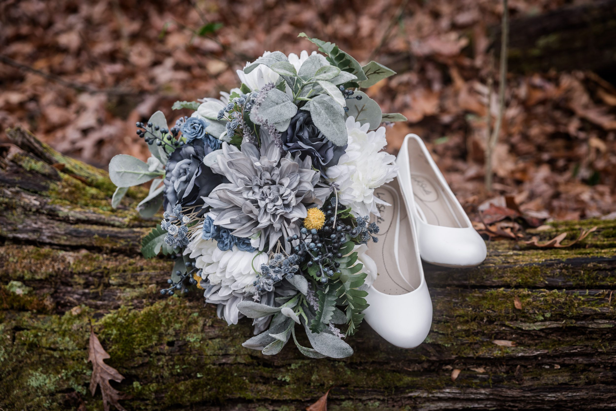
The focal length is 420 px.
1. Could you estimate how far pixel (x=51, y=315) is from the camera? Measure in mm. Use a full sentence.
Pixel (x=51, y=315) has a depth from the camera of 568 millimetres.
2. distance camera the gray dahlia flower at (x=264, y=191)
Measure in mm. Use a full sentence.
The gray dahlia flower at (x=264, y=191) appears at a camera distance of 441 millimetres.
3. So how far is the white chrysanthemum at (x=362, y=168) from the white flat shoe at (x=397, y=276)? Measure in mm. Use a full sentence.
Measured in 3D, the distance from the white chrysanthemum at (x=362, y=168) to the white flat shoe at (x=397, y=276) is 198 millimetres.
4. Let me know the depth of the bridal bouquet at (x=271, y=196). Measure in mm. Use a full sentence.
The bridal bouquet at (x=271, y=196) is at a depth of 437 millimetres.
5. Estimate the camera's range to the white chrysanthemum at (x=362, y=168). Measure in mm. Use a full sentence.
The distance between the lens and the white chrysanthemum at (x=362, y=168) is 466 millimetres.
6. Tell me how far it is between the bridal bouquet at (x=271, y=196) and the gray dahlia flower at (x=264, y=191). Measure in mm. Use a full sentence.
The 3D distance between the bridal bouquet at (x=271, y=196) and the gray dahlia flower at (x=264, y=191) comes to 11 millimetres.
